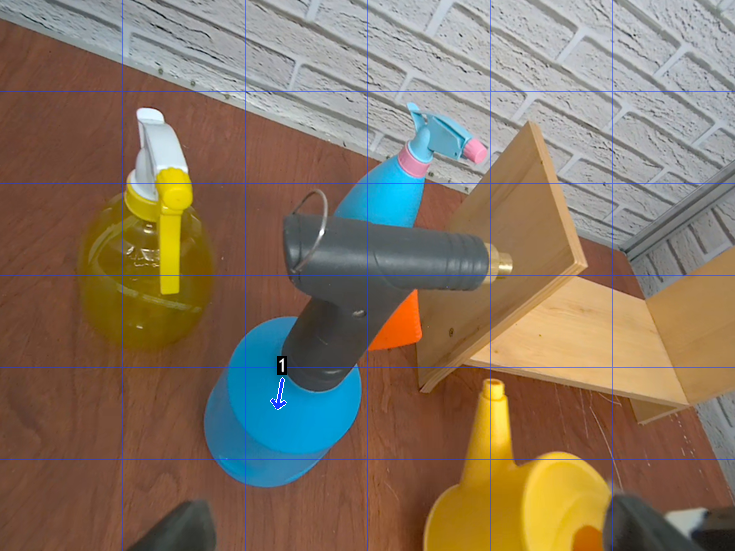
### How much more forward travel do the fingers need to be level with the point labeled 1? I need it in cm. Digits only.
13.1

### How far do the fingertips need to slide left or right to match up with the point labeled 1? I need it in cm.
left 8.2

